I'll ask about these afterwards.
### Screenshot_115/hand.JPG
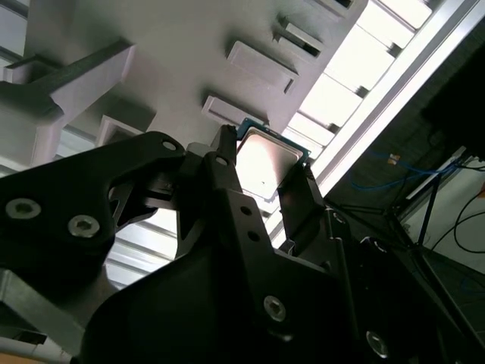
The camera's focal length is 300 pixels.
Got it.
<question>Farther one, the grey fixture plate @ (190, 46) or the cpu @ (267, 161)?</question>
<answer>the grey fixture plate</answer>
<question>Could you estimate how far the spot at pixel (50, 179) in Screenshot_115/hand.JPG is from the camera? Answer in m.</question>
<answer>0.072m</answer>
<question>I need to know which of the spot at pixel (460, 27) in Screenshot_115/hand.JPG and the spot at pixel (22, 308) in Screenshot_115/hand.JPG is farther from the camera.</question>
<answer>the spot at pixel (460, 27) in Screenshot_115/hand.JPG</answer>
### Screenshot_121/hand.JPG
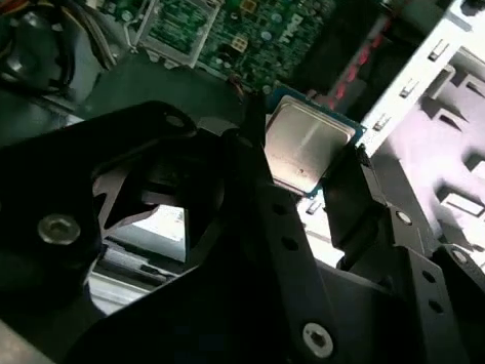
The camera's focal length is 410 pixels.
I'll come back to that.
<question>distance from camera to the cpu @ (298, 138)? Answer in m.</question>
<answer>0.142m</answer>
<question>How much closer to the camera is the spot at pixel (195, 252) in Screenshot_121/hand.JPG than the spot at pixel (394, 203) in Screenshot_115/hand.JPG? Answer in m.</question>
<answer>1.183m</answer>
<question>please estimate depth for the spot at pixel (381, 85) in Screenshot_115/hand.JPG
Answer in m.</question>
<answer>0.260m</answer>
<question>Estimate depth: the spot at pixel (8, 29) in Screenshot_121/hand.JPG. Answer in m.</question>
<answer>0.343m</answer>
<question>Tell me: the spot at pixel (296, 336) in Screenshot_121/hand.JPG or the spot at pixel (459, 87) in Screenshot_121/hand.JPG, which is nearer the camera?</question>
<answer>the spot at pixel (296, 336) in Screenshot_121/hand.JPG</answer>
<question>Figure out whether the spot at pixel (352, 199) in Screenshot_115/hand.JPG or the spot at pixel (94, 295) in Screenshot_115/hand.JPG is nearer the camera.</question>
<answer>the spot at pixel (94, 295) in Screenshot_115/hand.JPG</answer>
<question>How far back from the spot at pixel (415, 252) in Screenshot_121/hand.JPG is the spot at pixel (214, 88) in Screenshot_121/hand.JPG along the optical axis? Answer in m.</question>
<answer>0.252m</answer>
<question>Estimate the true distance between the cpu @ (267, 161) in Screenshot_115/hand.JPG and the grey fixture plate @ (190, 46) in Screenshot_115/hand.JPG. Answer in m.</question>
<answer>0.137m</answer>
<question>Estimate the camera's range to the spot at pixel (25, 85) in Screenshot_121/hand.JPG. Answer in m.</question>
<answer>0.385m</answer>
